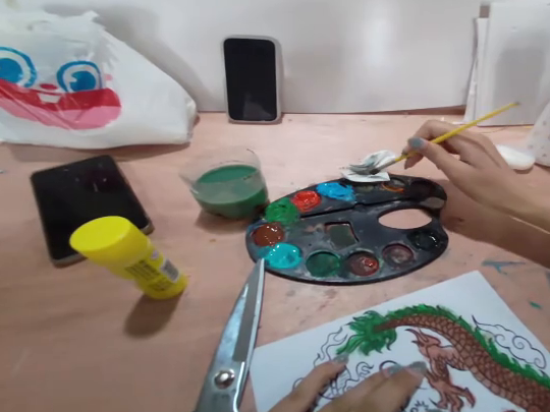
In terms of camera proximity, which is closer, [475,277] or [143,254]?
[143,254]

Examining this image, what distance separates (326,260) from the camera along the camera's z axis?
30.3 centimetres

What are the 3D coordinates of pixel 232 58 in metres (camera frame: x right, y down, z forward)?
(-0.058, -0.267, 0.428)

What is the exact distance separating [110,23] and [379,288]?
53.2 centimetres

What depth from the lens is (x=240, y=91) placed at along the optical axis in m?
0.452

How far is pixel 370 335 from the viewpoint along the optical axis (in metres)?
0.259

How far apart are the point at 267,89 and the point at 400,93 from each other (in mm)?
204

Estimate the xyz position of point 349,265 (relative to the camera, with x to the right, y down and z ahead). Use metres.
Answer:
(0.069, 0.069, 0.296)

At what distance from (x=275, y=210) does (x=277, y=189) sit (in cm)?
4.4

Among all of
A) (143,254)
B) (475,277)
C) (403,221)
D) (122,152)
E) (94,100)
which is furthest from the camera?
(122,152)

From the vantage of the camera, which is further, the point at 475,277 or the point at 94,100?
the point at 94,100

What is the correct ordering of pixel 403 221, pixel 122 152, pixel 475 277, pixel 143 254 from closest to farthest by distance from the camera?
pixel 143 254 → pixel 475 277 → pixel 403 221 → pixel 122 152

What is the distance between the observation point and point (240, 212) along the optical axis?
1.133 ft

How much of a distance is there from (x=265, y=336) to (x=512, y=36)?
0.549 meters

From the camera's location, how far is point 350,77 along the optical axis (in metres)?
0.436

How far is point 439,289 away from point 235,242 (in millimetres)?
192

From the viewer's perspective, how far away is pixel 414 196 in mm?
337

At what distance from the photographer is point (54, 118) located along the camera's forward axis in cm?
40.4

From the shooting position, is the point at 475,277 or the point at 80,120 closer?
the point at 475,277

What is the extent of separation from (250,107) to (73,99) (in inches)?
7.59

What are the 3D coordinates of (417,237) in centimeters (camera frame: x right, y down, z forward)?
(13.9, 4.2, 30.3)

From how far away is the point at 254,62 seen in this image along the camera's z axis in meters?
0.424

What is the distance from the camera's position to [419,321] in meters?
0.257
